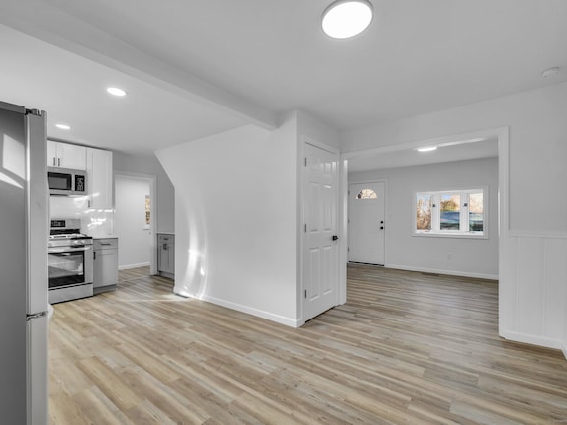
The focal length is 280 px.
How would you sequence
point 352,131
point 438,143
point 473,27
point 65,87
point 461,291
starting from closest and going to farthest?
point 473,27, point 65,87, point 438,143, point 352,131, point 461,291

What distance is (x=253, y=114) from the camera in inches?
113

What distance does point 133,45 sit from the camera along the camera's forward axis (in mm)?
1908

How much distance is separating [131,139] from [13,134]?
3404 millimetres

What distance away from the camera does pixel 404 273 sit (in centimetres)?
596

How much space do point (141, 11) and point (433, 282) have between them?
557 centimetres

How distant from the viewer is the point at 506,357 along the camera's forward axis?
240cm

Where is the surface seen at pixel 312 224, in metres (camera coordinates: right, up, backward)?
(0.33, -0.14, -3.29)

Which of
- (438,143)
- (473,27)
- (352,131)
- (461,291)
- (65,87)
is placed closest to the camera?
(473,27)

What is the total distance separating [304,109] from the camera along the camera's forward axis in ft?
10.1

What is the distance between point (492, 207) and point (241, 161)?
16.4 ft

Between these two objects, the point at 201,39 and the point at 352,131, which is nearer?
the point at 201,39

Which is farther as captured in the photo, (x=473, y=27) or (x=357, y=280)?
(x=357, y=280)

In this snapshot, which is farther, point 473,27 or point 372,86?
point 372,86

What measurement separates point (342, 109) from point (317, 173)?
750 mm

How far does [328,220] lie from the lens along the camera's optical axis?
3.60 m

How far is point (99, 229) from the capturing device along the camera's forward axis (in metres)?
4.68

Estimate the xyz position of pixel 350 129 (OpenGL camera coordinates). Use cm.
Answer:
(88, 109, -375)

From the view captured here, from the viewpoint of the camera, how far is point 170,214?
19.9 feet

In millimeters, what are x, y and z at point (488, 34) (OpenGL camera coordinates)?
(1314, 1143, -1827)

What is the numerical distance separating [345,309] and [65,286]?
3.85m

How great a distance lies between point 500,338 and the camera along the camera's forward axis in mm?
2750

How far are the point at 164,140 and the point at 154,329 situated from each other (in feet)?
8.63
